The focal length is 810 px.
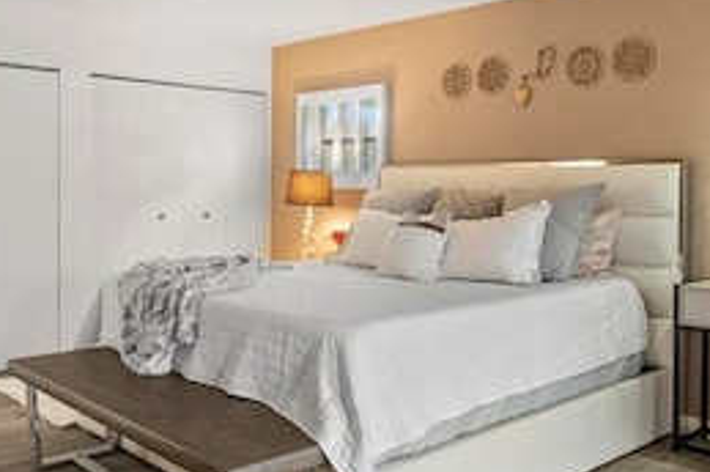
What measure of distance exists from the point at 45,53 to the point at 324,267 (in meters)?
2.56

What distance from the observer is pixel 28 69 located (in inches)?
213

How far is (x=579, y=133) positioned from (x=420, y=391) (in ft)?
7.40

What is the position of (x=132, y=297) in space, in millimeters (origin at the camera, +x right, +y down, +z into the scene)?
(-935, 249, 3549)

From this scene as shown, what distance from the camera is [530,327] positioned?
3.29 meters

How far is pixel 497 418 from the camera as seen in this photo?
317cm

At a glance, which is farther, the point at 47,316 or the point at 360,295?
the point at 47,316

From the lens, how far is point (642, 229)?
4.03 meters

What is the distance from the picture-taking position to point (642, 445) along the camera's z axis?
3878 millimetres

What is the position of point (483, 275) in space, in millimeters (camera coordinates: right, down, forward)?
(615, 176, 3810)

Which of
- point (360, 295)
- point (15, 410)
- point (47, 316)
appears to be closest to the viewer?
point (360, 295)

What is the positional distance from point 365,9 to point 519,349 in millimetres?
2816

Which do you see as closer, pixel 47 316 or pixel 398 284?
pixel 398 284

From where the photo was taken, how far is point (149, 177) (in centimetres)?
602

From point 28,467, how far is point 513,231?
2.40 metres

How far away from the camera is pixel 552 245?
153 inches

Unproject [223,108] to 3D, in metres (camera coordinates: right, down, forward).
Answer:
(-1.02, -1.02, 6.39)

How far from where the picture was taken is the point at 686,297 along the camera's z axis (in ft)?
12.0

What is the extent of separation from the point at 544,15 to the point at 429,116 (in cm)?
107

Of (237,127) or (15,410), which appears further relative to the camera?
(237,127)

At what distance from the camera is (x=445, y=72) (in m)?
5.22

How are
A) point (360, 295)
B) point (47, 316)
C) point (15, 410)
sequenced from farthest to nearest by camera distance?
point (47, 316)
point (15, 410)
point (360, 295)

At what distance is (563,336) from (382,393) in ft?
3.58
